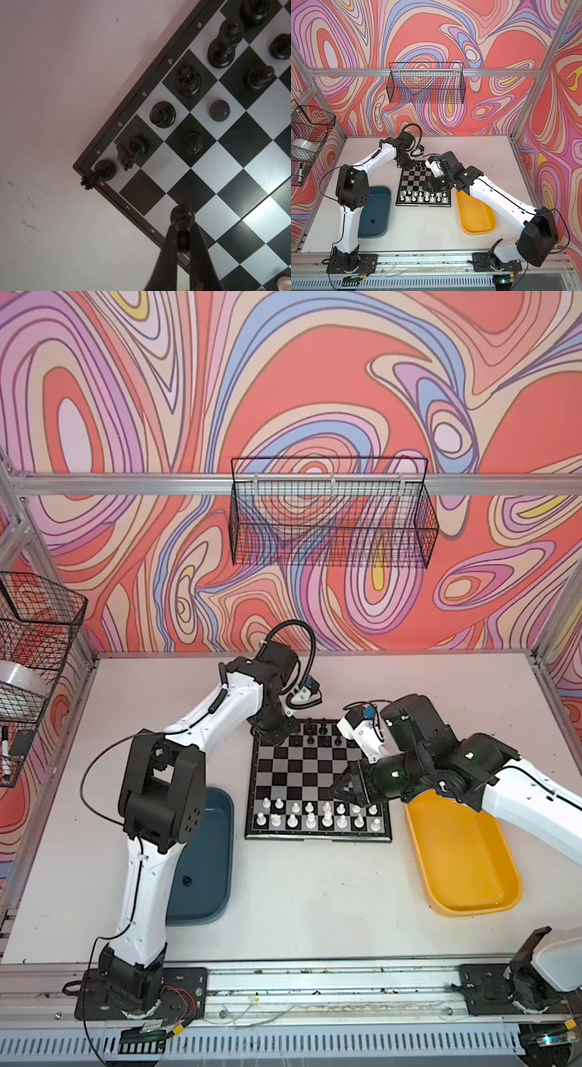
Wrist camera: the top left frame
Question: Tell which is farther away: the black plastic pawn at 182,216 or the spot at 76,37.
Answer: spot at 76,37

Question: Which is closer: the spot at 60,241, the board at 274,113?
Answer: board at 274,113

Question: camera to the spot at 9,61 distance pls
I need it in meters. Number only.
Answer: 0.184

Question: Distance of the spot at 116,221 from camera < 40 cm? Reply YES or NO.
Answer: YES.

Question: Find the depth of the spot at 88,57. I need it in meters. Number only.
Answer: 0.160

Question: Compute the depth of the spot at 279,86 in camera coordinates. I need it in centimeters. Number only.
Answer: 10.4

